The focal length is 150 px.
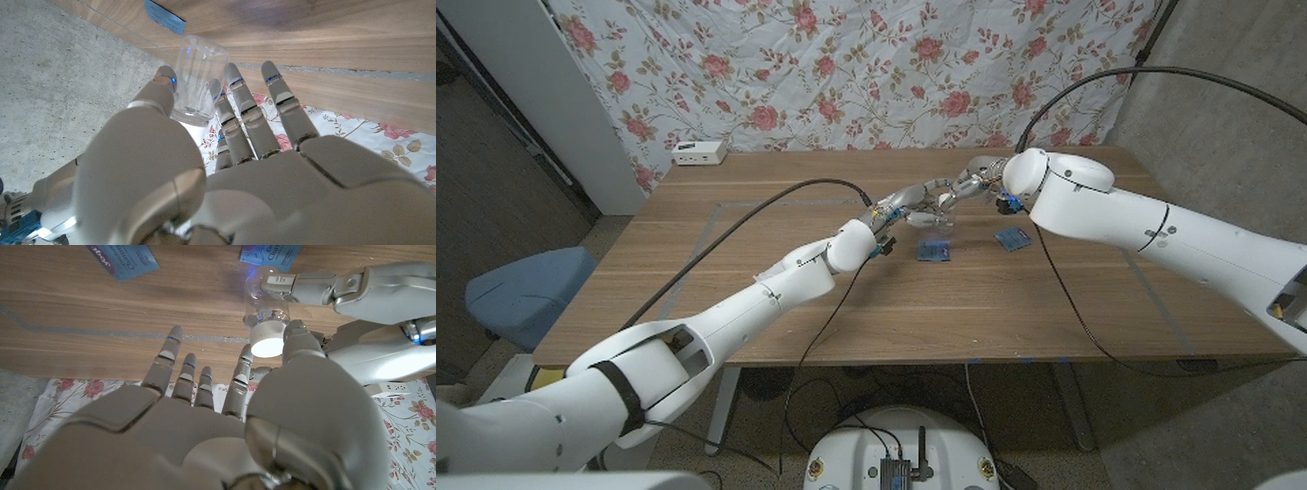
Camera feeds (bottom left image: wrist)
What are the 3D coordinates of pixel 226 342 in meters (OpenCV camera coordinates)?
(0.016, -0.069, 0.374)

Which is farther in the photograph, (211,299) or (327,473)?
(211,299)

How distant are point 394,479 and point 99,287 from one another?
1051 mm

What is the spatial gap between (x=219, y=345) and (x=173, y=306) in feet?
0.468

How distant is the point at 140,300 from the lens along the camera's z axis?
26.4cm

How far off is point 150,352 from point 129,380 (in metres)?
0.220

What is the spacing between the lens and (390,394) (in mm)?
649

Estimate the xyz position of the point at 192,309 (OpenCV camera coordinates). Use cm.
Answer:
(-5.3, -11.0, 28.5)

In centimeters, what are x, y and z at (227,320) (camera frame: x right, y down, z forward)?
(1.5, -10.0, 31.2)

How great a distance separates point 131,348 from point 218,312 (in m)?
0.245

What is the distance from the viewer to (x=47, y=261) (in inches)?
8.20

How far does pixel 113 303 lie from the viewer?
270 mm

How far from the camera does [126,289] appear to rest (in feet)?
0.810

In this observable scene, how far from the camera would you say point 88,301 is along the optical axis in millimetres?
264

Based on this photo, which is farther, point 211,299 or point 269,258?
point 211,299

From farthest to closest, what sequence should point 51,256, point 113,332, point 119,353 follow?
1. point 119,353
2. point 113,332
3. point 51,256

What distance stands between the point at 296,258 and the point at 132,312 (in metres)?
0.287

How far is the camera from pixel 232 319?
1.018 feet

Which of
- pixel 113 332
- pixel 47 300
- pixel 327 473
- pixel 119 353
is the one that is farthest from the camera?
pixel 119 353

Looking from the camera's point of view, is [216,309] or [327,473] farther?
[216,309]

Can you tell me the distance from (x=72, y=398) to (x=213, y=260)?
61.0 centimetres

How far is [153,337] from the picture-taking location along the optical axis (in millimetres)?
348

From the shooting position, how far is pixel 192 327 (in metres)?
0.327
